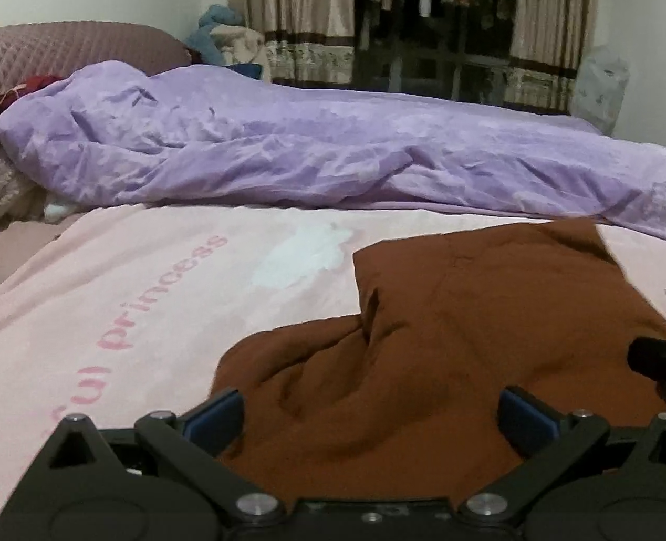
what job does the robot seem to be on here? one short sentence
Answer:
It seems to be handling or folding a brown cloth on a bed.
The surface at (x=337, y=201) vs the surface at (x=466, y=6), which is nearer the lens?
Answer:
The surface at (x=337, y=201).
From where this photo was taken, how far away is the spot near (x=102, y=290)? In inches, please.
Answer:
14.5 in.
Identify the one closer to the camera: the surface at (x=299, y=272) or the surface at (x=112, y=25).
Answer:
The surface at (x=299, y=272).
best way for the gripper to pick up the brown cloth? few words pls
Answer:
pinch a raised fold or edge
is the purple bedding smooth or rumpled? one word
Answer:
rumpled
